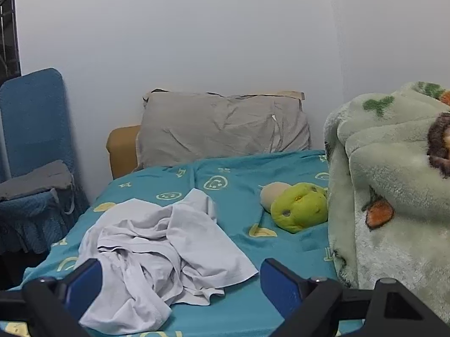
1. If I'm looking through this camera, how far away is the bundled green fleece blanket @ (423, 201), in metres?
0.243 metres
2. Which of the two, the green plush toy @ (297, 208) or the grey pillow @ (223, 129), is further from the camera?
the grey pillow
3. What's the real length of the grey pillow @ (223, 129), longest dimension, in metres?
0.678 metres
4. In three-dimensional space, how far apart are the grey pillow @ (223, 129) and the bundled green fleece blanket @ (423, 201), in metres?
0.971 metres
